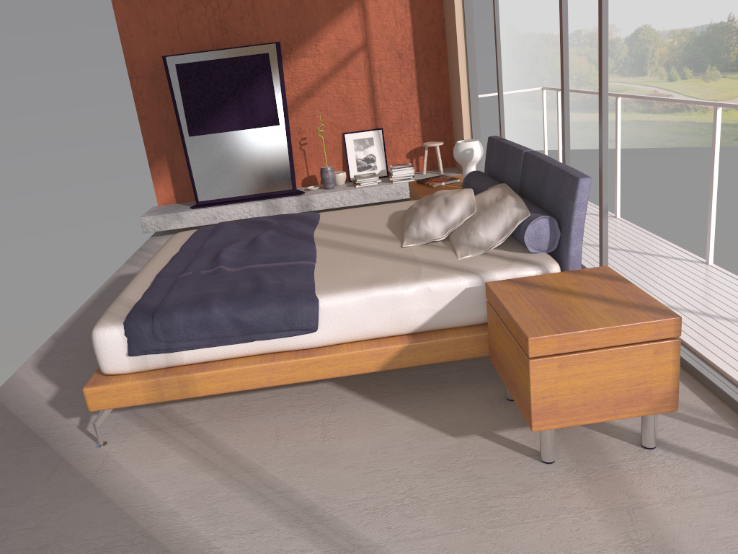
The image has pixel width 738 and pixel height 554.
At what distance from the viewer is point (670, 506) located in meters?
2.19

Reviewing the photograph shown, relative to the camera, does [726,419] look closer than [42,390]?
Yes

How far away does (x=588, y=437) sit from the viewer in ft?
8.60

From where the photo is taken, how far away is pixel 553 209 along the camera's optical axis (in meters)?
3.22

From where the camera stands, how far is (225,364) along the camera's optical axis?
2973 mm

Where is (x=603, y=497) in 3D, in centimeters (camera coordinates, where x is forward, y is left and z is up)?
(227, -83, -78)

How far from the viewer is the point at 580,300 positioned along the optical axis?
8.32 feet

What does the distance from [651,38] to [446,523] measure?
22.0 m

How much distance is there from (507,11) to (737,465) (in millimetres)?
23203

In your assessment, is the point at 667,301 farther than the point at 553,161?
Yes

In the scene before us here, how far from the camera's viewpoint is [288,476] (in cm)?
261

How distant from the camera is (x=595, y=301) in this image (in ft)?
8.22

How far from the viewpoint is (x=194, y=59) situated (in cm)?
656

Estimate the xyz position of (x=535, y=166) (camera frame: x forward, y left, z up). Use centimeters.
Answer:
(350, -91, 60)

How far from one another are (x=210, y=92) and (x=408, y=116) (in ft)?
7.18

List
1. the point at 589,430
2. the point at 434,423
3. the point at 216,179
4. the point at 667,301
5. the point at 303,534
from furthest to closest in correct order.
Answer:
the point at 216,179
the point at 667,301
the point at 434,423
the point at 589,430
the point at 303,534

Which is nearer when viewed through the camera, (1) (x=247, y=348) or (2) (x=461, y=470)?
(2) (x=461, y=470)

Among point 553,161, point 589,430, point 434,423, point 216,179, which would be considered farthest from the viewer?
point 216,179

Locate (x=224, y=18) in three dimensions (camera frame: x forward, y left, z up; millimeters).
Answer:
(6820, 1542, 2757)

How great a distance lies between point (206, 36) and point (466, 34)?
2.77 metres

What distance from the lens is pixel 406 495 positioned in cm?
241

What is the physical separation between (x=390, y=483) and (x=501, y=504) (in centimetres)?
44

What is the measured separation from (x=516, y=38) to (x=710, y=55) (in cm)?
641
